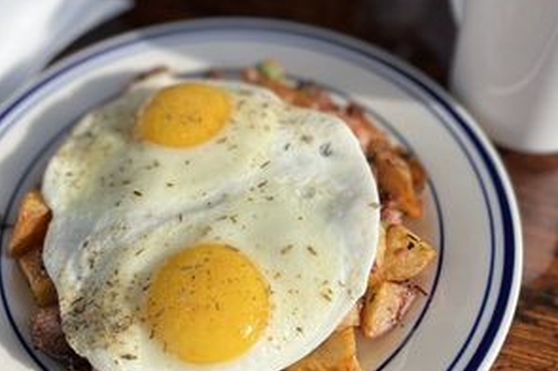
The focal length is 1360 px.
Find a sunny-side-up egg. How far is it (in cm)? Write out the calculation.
Location: (205, 231)
Opposite edges: (50, 273), (375, 186)
Span in the image = √((375 - 50)² + (273 - 186)²) = 336 px
Actual span ≈ 13.2 cm
Depth = focal length · actual span / span in the image = 1360 · 13.2 / 336 = 53.4 cm
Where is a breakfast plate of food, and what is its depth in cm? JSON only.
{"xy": [218, 269], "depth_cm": 51.0}
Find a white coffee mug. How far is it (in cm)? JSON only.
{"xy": [551, 12], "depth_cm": 55.4}
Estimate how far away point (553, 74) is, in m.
0.58
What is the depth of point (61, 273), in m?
0.53
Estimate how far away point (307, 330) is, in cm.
50.9
